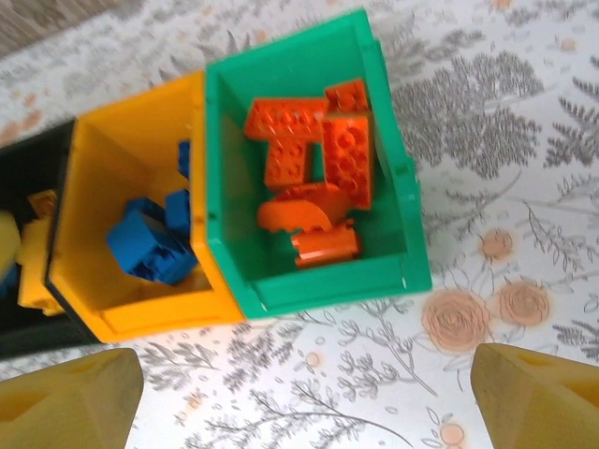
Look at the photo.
Vertical direction in the photo, the yellow-orange bin at [124, 154] to the blue lego at [148, 253]: down.
In the image, the sideways direction toward the yellow-orange bin at [124, 154] for the gripper is left.
As seen in the photo, from the blue lego at [148, 253] the gripper is off to the right.
